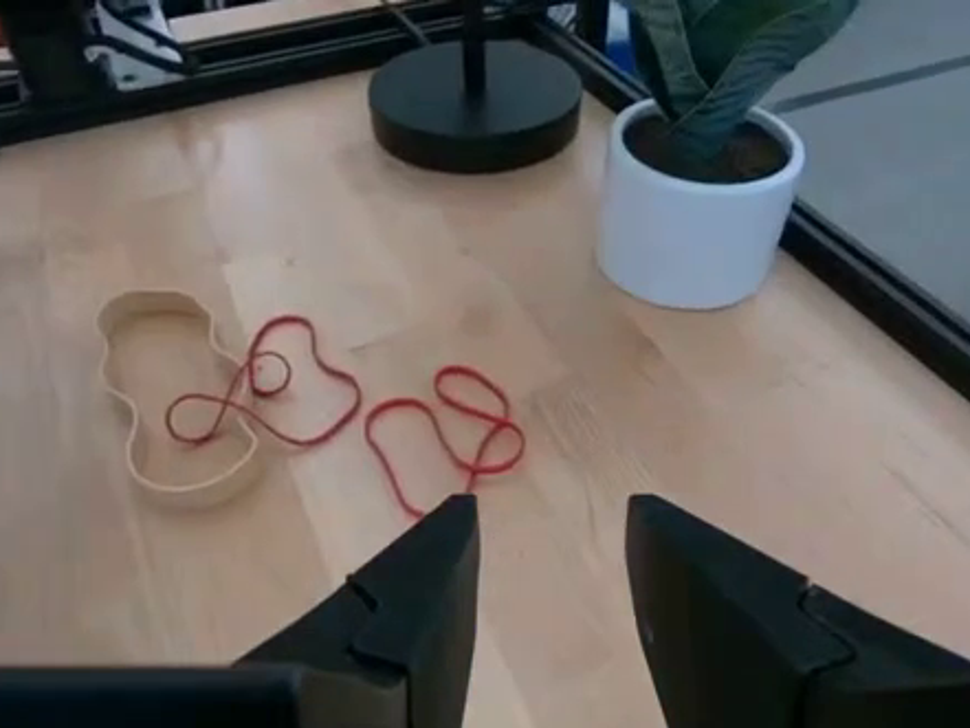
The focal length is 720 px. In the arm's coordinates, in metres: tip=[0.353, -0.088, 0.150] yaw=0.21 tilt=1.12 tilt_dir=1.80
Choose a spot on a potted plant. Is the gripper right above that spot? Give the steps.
Potted plant: pixel (704, 163)
Going straight down, the gripper lands: below the image
Error right in the image ≈ 0.096 m
Error up in the image ≈ 0.268 m
Image right, in the arm's axes = (cos(yaw), sin(yaw)) = (cos(0.21), sin(0.21)) = (0.978, 0.208)
Image up, in the arm's axes = (-sin(yaw), cos(yaw)) = (-0.208, 0.978)
Move = error right × image right + error up × image up = 0.096 × (0.978, 0.208) + 0.268 × (-0.208, 0.978) = (0.038, 0.282) m
Goal = tip + move = (0.353, -0.088) + (0.038, 0.282) = (0.391, 0.194) m
Length of the move = √(0.038² + 0.282²) = 0.285 m
Lined up (within 0.02 m)? 0.285 ≥ 0.02, so no
